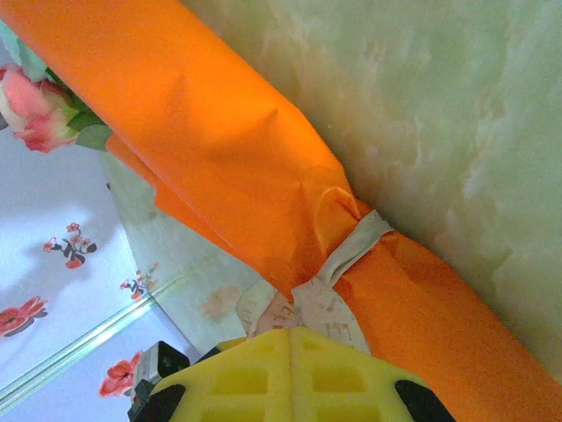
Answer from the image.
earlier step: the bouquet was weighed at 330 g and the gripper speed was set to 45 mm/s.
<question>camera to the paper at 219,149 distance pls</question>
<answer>16 cm</answer>
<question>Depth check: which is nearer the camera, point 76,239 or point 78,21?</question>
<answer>Point 78,21</answer>
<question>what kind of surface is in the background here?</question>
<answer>a pale green, marble-look surface</answer>
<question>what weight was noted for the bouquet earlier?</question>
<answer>the bouquet was weighed at 330 g.</answer>
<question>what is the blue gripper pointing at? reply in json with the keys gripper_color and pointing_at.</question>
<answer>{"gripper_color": "yellow, not blue", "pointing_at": "orange wrapping tied with a pale ribbon"}</answer>
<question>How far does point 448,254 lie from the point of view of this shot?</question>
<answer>16 cm</answer>
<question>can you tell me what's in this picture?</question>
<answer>a yellow gripper is reaching toward an orange wrapping tied with a pale ribbon, with a pinkish flower at the left and a marbled green surface behind it.</answer>
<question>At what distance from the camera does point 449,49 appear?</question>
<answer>12 cm</answer>
